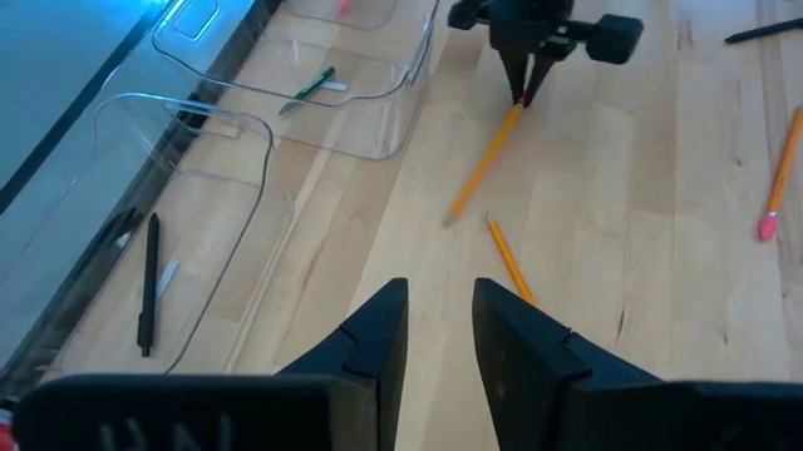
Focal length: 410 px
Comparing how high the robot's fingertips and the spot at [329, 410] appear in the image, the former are higher.
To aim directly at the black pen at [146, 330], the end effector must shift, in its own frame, down.
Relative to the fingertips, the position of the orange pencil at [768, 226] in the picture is higher.
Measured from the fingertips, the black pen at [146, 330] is 357 millimetres away.
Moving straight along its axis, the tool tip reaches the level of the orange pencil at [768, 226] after 273 millimetres.
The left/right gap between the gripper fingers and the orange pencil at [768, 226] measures 342 millimetres to the right.
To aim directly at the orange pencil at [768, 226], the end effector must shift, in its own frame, down.
